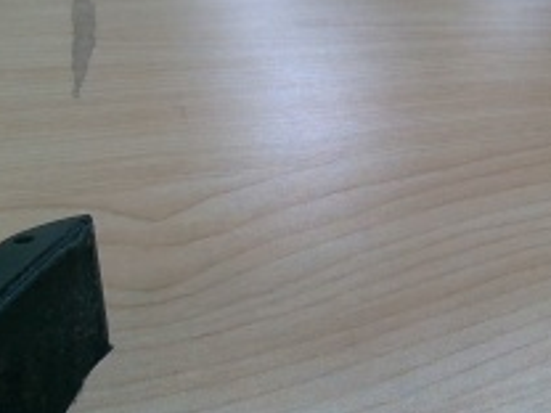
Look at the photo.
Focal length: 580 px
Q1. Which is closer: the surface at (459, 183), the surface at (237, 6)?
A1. The surface at (459, 183).

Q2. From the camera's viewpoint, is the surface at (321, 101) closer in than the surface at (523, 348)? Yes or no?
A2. No.

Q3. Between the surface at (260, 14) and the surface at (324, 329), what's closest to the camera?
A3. The surface at (324, 329).

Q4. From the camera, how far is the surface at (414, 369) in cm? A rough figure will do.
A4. Around 14 cm.

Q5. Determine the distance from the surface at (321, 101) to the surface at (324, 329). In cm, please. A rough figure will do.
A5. Around 10 cm.

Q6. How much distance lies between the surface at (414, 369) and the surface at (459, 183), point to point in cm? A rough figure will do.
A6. Around 7 cm.

